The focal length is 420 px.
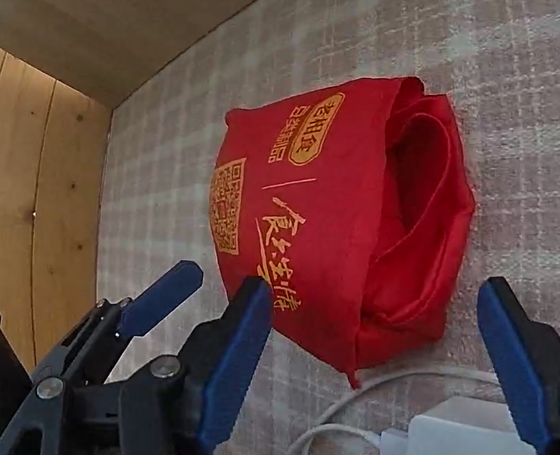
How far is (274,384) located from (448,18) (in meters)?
0.23

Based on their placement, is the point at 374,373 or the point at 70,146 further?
the point at 70,146

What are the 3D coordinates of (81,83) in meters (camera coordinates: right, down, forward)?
(-0.262, -0.169, 0.475)

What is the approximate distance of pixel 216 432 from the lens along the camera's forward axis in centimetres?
7.7

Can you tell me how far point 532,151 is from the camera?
138mm

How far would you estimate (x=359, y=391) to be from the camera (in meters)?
0.20

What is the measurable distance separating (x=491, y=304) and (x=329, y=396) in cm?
14.7

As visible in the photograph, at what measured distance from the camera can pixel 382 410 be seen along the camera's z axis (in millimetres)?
192

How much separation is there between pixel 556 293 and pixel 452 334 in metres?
0.05

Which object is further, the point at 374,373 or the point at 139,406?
the point at 374,373

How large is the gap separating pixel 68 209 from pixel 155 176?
0.656 ft

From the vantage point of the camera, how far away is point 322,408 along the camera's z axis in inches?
8.83

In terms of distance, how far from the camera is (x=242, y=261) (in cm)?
18.5

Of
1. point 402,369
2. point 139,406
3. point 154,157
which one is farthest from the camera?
point 154,157

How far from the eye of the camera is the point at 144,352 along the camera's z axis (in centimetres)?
39.9

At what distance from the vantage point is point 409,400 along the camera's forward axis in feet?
0.59

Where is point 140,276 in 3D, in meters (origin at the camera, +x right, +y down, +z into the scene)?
(-0.151, 0.055, 0.432)

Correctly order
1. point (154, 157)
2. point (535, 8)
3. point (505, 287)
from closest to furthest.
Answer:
point (505, 287), point (535, 8), point (154, 157)

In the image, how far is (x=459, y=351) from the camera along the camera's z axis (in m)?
0.16

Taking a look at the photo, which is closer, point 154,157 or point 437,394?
point 437,394

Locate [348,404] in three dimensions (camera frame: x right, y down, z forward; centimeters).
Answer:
(3.2, 9.5, 21.0)

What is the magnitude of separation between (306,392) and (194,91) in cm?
27.7

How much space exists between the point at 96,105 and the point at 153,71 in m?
0.15
